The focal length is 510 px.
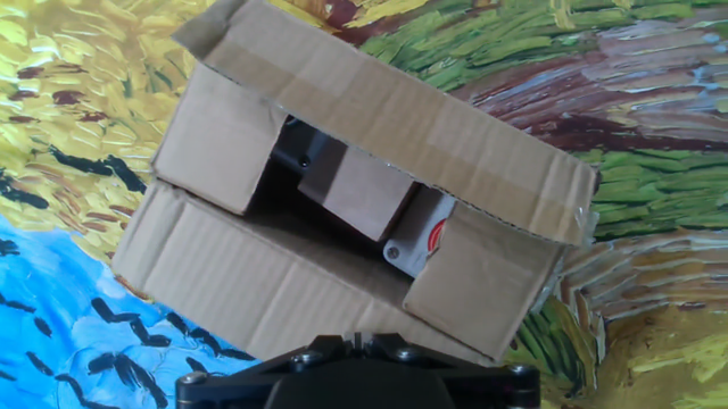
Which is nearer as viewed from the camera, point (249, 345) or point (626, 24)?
point (249, 345)

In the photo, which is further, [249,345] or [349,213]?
[349,213]

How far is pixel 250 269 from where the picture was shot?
0.876ft

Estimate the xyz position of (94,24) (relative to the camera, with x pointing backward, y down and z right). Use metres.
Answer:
(-0.424, -0.144, -0.223)

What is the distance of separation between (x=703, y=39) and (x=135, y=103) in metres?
0.442

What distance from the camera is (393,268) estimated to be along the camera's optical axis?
327 millimetres

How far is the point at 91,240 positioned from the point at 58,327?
78mm

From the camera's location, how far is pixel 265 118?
0.267m

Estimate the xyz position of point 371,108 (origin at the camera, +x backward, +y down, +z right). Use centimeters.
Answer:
(-24.5, -4.3, 0.2)

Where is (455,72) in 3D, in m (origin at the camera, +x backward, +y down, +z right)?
(-0.398, -0.099, 0.068)

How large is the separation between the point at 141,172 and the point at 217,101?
18.5 cm

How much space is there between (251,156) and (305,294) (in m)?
0.077

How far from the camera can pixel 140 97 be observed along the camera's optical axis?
42.1 centimetres

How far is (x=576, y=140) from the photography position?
1.282 ft

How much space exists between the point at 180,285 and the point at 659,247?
1.105 ft

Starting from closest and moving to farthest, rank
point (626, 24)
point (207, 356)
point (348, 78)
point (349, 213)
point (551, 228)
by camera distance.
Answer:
point (551, 228), point (348, 78), point (349, 213), point (626, 24), point (207, 356)

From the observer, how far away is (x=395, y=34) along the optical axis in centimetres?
40.1

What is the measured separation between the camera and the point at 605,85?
0.388 meters

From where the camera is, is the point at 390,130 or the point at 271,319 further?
the point at 271,319

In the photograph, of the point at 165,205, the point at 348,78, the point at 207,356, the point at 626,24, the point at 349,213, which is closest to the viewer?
the point at 348,78

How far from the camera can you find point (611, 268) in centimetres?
39.0

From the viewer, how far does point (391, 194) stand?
0.973ft

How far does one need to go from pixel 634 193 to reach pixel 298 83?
0.278 metres
